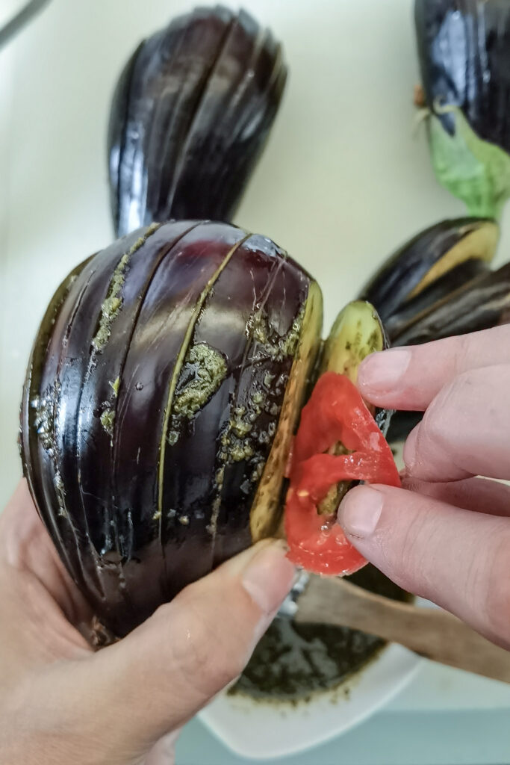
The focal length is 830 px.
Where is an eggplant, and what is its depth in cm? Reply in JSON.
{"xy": [173, 405], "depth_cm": 23.7}
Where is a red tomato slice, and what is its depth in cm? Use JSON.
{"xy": [329, 470], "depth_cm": 24.9}
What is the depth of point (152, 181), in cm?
35.9
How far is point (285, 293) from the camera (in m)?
0.252
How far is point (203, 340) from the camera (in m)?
0.240
